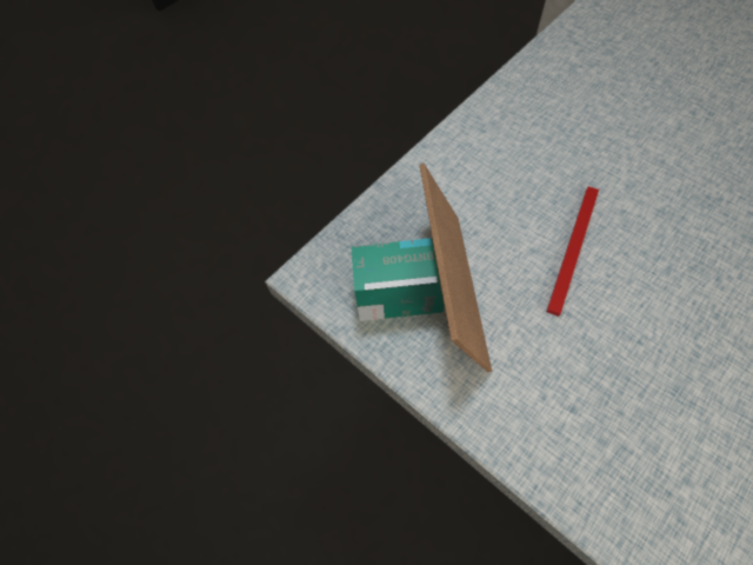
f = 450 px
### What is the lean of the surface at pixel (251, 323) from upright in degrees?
Approximately 90 deg

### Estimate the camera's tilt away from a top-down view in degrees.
Approximately 29 deg

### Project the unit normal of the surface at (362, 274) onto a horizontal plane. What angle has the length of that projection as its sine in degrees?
Approximately 0 deg

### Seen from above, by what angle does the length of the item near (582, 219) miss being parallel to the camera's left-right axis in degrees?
Approximately 65 deg

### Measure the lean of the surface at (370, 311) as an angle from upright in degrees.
Approximately 0 deg

